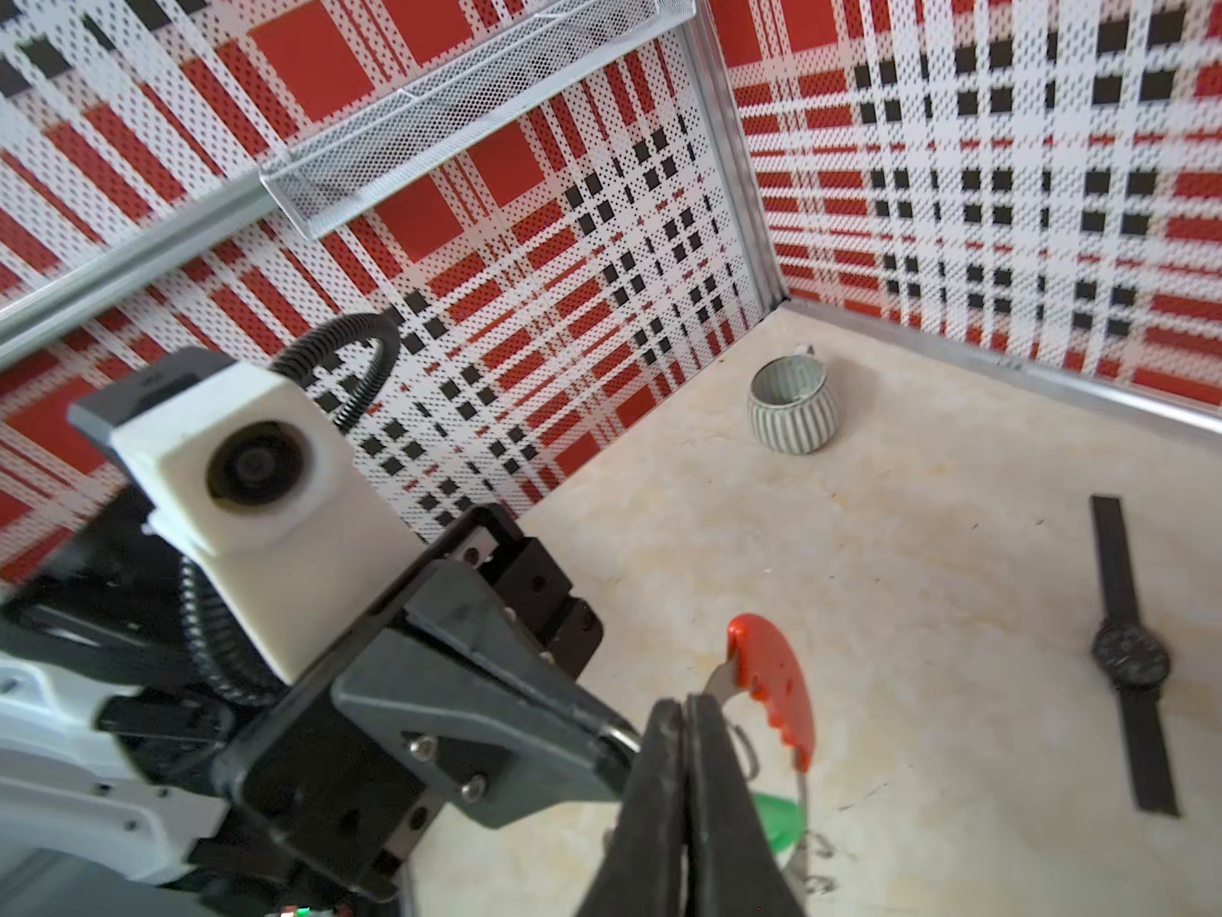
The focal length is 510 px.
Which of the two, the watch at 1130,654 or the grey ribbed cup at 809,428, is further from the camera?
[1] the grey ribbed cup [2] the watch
[1] the grey ribbed cup
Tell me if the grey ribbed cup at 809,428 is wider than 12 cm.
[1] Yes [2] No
[2] No
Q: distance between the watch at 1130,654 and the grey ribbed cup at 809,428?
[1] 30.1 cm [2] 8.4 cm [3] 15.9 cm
[1] 30.1 cm
